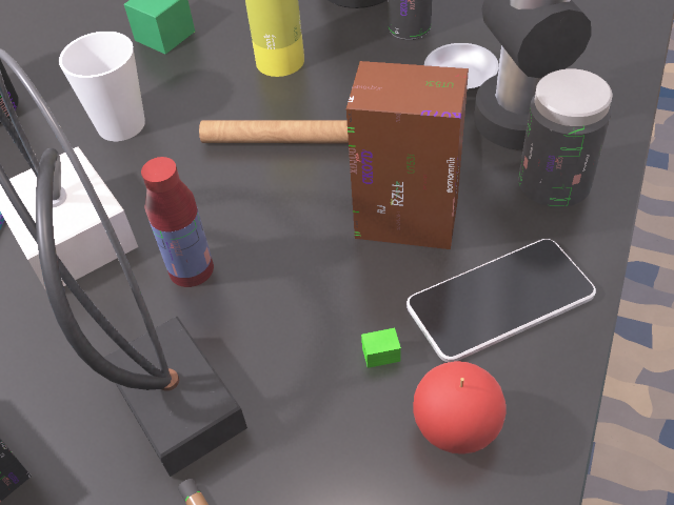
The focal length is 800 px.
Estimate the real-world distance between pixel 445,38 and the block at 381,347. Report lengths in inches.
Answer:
18.4 inches.
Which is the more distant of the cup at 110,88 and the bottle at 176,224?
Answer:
The cup.
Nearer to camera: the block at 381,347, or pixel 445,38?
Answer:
The block at 381,347.
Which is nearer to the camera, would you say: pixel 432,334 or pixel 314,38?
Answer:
Pixel 432,334.
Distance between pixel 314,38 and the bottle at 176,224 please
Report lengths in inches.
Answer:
16.1 inches.
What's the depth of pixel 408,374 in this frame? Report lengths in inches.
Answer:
27.2 inches.
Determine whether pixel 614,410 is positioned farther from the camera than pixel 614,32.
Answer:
Yes.
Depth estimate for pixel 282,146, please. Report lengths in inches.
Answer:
34.7 inches.
